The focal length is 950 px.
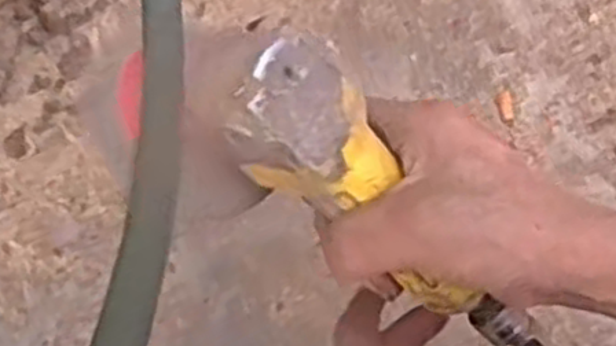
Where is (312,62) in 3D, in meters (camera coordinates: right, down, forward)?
(0.002, -0.045, 0.386)

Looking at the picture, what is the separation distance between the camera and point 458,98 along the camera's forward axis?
2.483 ft

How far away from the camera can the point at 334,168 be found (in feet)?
1.282

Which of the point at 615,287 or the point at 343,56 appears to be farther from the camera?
the point at 343,56

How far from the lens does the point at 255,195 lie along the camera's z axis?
1.382 ft

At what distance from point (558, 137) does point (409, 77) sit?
13.0 centimetres

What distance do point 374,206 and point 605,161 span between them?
395mm

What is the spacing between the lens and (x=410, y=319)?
496 millimetres

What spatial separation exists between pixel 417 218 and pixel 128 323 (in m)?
0.202

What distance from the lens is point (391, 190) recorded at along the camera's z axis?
0.400m

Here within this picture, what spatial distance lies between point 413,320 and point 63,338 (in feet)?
1.072

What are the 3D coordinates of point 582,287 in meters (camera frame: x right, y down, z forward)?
(0.118, 0.049, 0.399)

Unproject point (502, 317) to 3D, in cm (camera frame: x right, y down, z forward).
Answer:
(9.5, 7.1, 45.8)

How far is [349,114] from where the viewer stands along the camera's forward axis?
39.6 cm

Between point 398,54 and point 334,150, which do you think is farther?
point 398,54

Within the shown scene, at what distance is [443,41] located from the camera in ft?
2.534

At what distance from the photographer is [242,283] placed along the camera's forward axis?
721 millimetres

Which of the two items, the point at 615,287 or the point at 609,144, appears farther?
the point at 609,144

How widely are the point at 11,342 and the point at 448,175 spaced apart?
0.451 m

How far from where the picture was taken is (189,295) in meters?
0.719

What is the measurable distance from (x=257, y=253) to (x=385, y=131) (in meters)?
0.329
